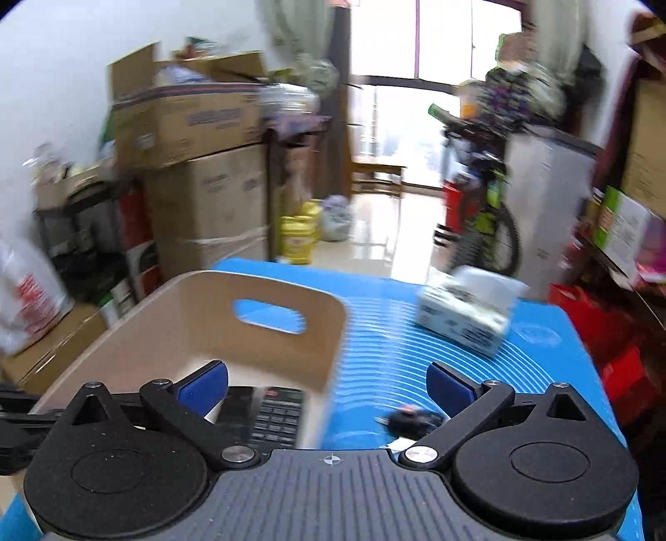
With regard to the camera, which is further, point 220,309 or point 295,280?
point 295,280

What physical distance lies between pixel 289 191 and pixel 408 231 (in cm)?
93.1

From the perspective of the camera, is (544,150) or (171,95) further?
(544,150)

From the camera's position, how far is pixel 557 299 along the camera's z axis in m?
0.878

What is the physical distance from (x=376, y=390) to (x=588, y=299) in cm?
97.2

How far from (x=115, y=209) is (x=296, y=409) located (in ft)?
3.158

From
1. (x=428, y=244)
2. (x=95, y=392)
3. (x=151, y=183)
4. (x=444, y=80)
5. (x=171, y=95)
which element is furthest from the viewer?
(x=444, y=80)

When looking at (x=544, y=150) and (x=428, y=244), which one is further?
(x=428, y=244)

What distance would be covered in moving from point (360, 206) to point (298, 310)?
219.7cm

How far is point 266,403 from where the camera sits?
30.3cm

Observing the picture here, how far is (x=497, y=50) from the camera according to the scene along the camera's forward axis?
5.317 feet

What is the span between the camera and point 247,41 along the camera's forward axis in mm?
1315

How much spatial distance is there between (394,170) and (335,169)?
532 millimetres

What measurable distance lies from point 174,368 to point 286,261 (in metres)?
1.224

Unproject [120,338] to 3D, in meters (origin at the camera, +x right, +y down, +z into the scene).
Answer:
(-0.197, 0.042, 0.241)

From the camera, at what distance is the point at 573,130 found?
132.5 cm

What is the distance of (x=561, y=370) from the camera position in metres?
0.359

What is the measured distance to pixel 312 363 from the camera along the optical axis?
1.104 feet

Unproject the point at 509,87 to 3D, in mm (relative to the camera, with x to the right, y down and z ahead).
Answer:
(1087, -1263, 1368)

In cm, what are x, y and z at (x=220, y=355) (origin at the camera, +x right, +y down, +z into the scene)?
(-14.0, 7.8, 36.9)

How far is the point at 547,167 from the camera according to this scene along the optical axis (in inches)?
39.69

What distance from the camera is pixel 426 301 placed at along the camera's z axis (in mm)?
423

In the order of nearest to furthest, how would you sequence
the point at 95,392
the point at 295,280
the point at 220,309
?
the point at 95,392
the point at 220,309
the point at 295,280
